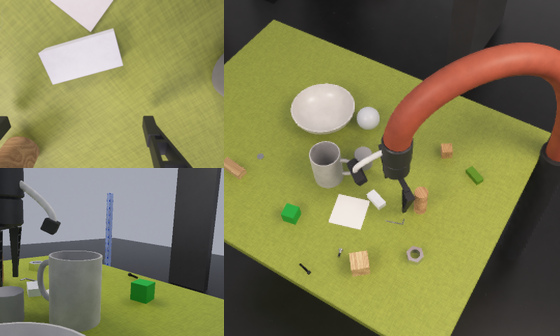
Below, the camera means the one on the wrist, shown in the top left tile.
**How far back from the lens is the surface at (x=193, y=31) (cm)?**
12.3

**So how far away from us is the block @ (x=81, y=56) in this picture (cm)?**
11.3

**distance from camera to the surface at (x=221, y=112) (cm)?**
15.3

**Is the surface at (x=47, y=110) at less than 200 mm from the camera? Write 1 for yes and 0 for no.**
1

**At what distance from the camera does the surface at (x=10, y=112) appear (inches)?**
5.8

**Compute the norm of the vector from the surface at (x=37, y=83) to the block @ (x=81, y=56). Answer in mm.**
50

